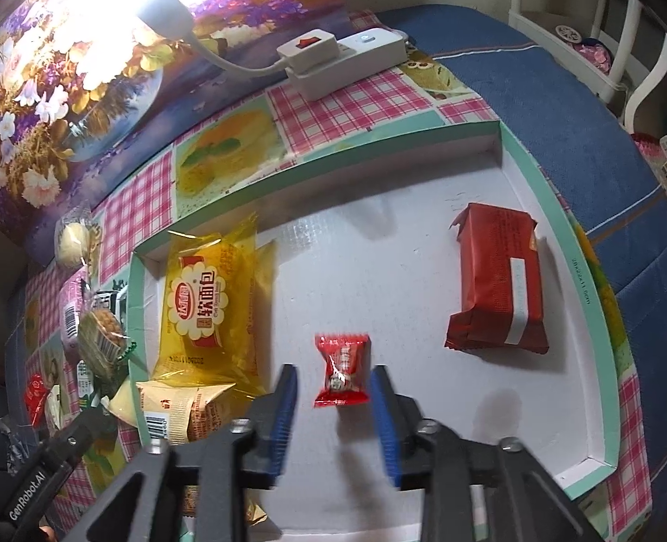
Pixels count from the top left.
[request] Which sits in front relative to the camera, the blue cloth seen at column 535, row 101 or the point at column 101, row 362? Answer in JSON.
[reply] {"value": "point at column 101, row 362"}
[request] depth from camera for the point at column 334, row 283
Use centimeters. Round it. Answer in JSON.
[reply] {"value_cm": 17}
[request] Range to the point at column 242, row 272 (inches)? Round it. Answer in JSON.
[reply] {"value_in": 6}
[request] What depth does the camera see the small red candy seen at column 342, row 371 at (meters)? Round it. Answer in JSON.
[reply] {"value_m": 0.13}
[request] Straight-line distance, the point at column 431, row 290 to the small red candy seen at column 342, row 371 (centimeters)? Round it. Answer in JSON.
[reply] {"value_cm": 7}
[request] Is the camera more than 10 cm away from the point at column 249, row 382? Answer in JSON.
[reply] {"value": true}
